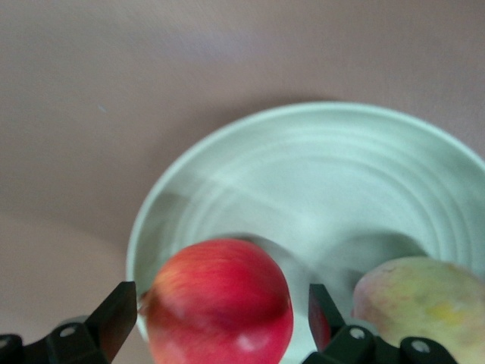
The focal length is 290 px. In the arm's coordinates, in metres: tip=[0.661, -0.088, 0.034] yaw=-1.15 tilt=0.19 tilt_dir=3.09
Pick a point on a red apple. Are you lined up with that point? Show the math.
Red apple: pixel (220, 303)
Spot straight below the gripper: (225, 289)
Error right in the picture ≈ 0.001 m
Error up in the picture ≈ 0.010 m, ignoring height (the point only appears below the landing spot because of the viewpoint)
Picture right, in the arm's axes = (cos(yaw), sin(yaw)) = (cos(-1.15), sin(-1.15)) = (0.408, -0.913)
Picture up, in the arm's axes = (-sin(yaw), cos(yaw)) = (0.913, 0.408)
Move = error right * picture right + error up * picture up = 0.001 * (0.408, -0.913) + 0.010 * (0.913, 0.408) = (0.010, 0.003) m
New position = tip + move = (0.661, -0.088) + (0.010, 0.003) = (0.671, -0.085) m
Length of the move = sqrt(0.010^2 + 0.003^2) = 0.010 m
Lined up (within 0.02 m)? 0.010 < 0.02, so yes
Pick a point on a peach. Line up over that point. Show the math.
Peach: pixel (424, 299)
Spot straight below the gripper: (225, 289)
Error right in the picture ≈ 0.100 m
Error up in the picture ≈ 0.008 m, ignoring height (the point only appears below the landing spot because of the viewpoint)
Picture right, in the arm's axes = (cos(yaw), sin(yaw)) = (cos(-1.15), sin(-1.15)) = (0.408, -0.913)
Picture up, in the arm's axes = (-sin(yaw), cos(yaw)) = (0.913, 0.408)
Move = error right * picture right + error up * picture up = 0.100 * (0.408, -0.913) + 0.008 * (0.913, 0.408) = (0.048, -0.088) m
New position = tip + move = (0.661, -0.088) + (0.048, -0.088) = (0.709, -0.176) m
Length of the move = sqrt(0.048^2 + (-0.088)^2) = 0.100 m
Lined up before moving (within 0.02 m)? 0.100 >= 0.02, so no
